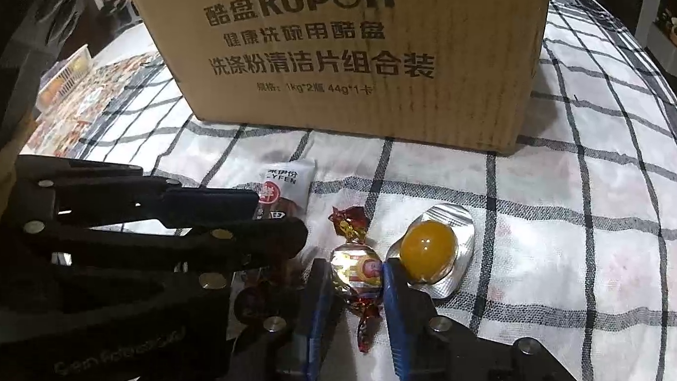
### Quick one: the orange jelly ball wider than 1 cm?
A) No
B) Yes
B) Yes

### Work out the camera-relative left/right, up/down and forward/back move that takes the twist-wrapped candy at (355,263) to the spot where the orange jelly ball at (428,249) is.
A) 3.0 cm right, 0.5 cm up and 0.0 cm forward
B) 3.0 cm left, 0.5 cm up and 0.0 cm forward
A) 3.0 cm right, 0.5 cm up and 0.0 cm forward

